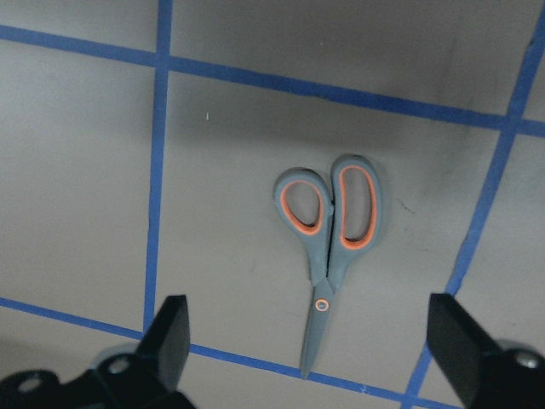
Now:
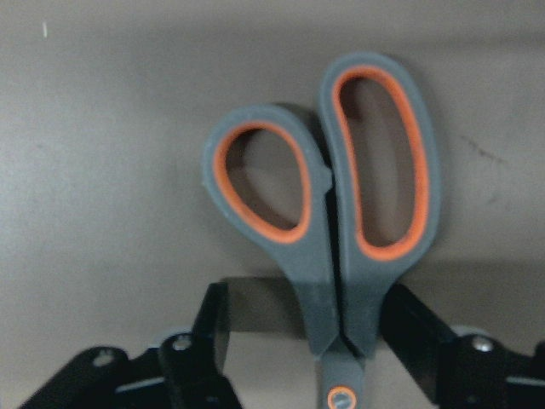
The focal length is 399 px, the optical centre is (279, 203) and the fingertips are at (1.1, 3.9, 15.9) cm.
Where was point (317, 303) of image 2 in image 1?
[317, 262]
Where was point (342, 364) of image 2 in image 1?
[325, 289]
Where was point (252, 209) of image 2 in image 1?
[295, 217]
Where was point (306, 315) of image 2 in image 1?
[312, 266]
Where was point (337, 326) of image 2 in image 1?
[325, 273]
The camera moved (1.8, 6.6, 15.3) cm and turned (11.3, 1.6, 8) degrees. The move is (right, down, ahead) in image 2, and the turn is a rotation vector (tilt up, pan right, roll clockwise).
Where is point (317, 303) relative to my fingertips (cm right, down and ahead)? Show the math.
Same point in image 1: (317, 262)
Lens distortion: small
Corrected for the turn = (317, 262) rotated by (-11.3, -1.6, -8) degrees = (321, 340)
Shift in y = 340 - 303 = 37 px
Pixels from centre = 340 - 203 = 137 px
Depth = (focal length × move down - pixels from centre × move ahead) / shift = (399 × 6.6 - 137 × 15.3) / 37 = (2633.4 - 2096.1) / 37 = 537.3 / 37 = 14.5 cm
Right of the camera = (x - centre x) × depth / focal length = (317 - 279) × 14.5 / 399 = 1.4 cm
Down from the camera = (y - centre y) × depth / focal length = (303 - 203) × 14.5 / 399 = 3.6 cm
Offset = (right, down, depth) - fingertips = (1.4, 3.6, 14.5) - (1.1, 3.9, 15.9) = (0.3, -0.3, -1.4) cm
Between the fingers? yes
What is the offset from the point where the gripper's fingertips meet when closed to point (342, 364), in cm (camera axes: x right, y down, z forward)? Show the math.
Same point in image 1: (325, 289)
Lens distortion: small
Corrected for the turn = (325, 289) rotated by (-11.3, -1.6, -8) degrees = (334, 368)
Shift in x = 334 - 342 = -8 px, too small to triangulate
Depth by eye ≈ 14.4 cm
Right of the camera = (x - centre x) × depth / focal length = (342 - 279) × 14.4 / 399 = 2.3 cm
Down from the camera = (y - centre y) × depth / focal length = (364 - 203) × 14.4 / 399 = 5.8 cm
Offset = (right, down, depth) - fingertips = (2.3, 5.8, 14.4) - (1.1, 3.9, 15.9) = (1.2, 1.9, -1.5) cm
Between the fingers? maybe
